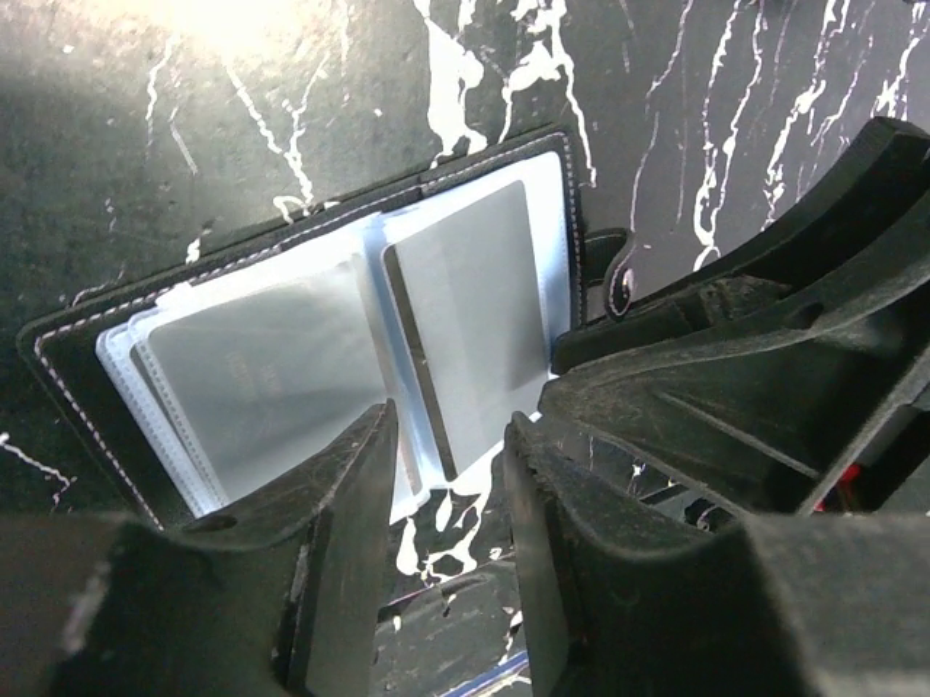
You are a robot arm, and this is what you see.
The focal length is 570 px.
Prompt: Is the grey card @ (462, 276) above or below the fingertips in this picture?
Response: above

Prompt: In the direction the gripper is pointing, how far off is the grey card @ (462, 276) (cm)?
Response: 4.3

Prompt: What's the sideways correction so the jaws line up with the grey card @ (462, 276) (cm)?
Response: right 0.4

